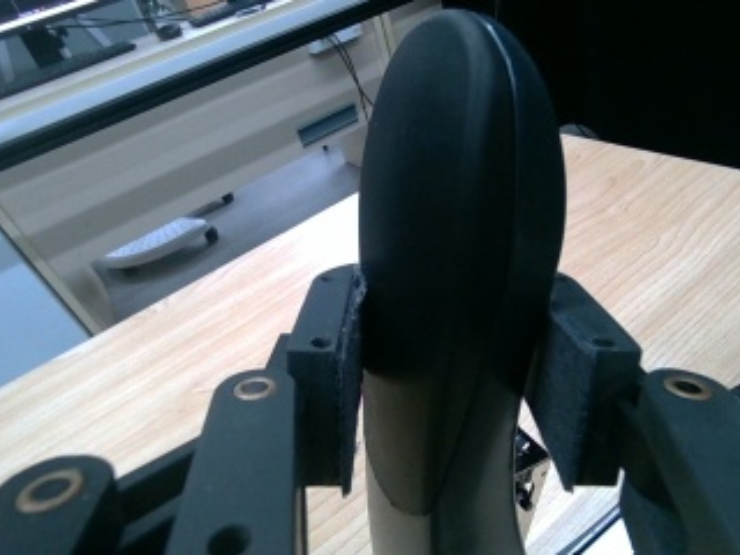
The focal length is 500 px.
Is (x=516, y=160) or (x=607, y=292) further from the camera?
(x=607, y=292)

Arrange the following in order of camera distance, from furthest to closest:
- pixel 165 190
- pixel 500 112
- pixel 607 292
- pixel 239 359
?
pixel 165 190, pixel 239 359, pixel 607 292, pixel 500 112

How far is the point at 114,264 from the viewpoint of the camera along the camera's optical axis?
6.287 ft

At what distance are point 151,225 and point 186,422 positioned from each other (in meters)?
1.213

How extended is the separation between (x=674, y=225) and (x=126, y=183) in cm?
134.6

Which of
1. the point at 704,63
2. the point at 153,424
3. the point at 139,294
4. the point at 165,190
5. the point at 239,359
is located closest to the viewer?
the point at 153,424

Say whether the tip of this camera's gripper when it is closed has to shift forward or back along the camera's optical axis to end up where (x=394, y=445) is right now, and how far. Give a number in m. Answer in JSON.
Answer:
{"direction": "back", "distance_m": 0.018}

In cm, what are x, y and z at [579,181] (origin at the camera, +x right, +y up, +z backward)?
(21.5, 9.8, -50.5)

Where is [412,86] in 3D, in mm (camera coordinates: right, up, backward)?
(7, 32, -83)

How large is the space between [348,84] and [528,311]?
5.345ft

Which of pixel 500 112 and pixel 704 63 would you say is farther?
pixel 704 63

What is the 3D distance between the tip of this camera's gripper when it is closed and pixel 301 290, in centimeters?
38.5

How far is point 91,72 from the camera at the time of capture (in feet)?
4.283

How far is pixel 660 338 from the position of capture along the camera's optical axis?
325mm

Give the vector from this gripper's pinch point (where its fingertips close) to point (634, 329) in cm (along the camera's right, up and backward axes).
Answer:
(16.8, -2.8, -22.3)

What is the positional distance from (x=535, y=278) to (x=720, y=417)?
0.031 meters

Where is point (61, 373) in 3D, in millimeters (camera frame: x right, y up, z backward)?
(-298, -93, -494)

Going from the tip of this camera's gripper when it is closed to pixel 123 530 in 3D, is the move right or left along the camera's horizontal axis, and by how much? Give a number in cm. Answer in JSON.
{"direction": "left", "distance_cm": 4.3}

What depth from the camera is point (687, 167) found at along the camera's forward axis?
46.9 centimetres

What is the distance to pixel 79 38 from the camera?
1720 millimetres

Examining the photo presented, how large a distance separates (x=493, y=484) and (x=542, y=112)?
0.216 ft

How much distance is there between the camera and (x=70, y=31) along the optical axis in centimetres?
170.5

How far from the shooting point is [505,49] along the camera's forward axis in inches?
2.93

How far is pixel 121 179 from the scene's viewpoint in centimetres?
136.8

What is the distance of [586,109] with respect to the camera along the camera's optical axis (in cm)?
139.9

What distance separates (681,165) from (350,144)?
178.2cm

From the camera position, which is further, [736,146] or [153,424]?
[736,146]
